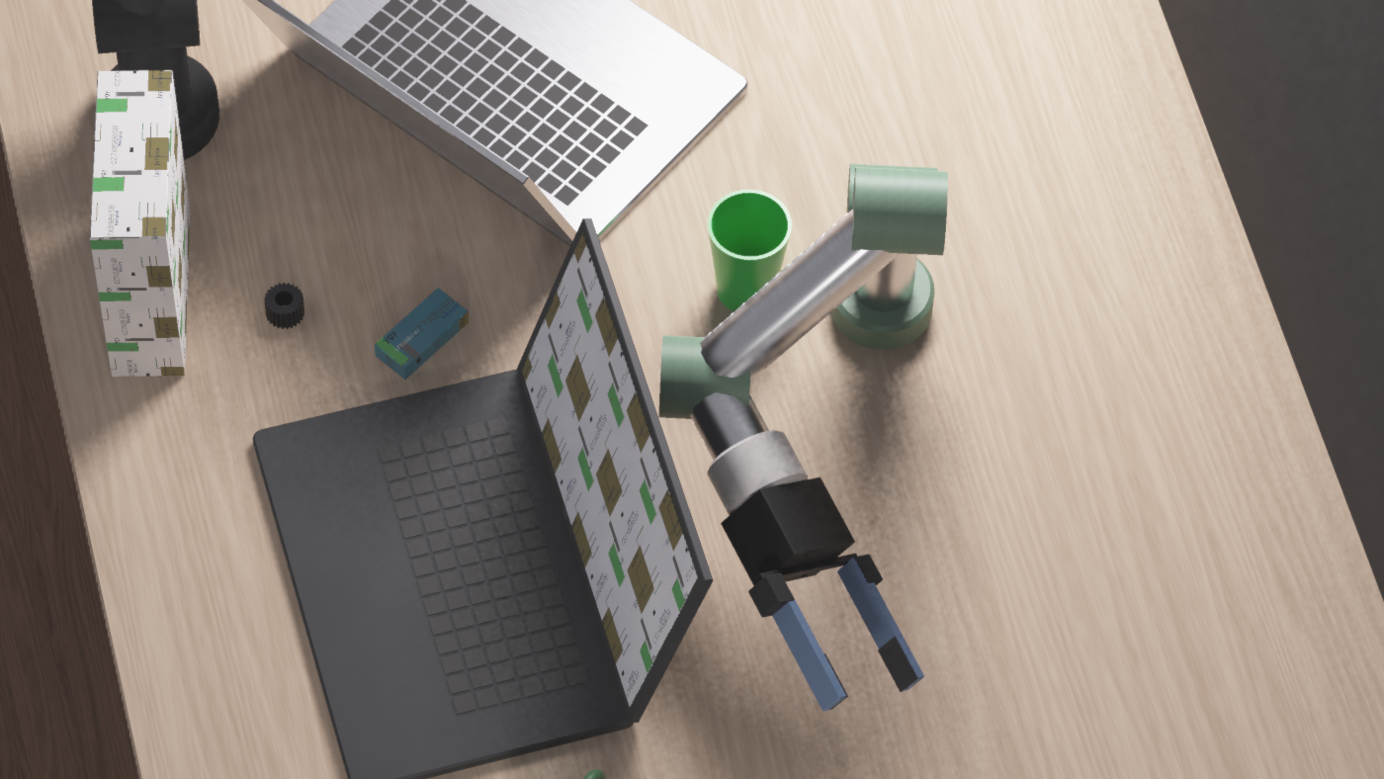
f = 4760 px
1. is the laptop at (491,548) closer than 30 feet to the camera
Yes
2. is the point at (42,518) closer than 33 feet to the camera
Yes
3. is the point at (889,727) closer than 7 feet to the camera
No
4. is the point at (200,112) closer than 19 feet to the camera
Yes
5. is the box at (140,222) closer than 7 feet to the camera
No
